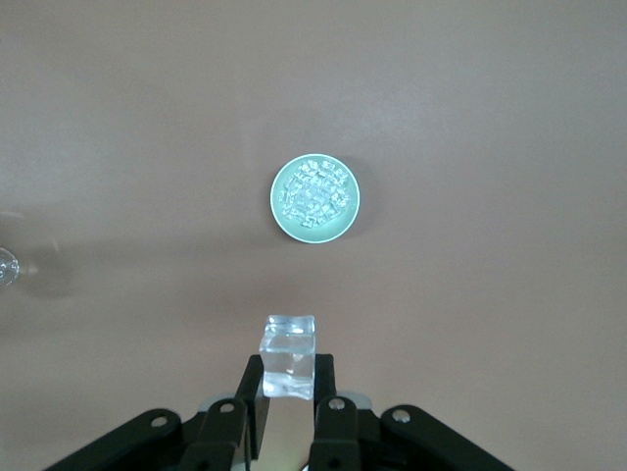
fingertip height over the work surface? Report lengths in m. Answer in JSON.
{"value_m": 0.474}

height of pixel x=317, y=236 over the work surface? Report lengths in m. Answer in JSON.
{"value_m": 0.035}

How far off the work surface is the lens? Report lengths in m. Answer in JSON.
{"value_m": 0.625}

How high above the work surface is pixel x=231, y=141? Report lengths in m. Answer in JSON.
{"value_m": 0.000}

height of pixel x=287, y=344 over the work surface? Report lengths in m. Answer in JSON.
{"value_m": 0.477}

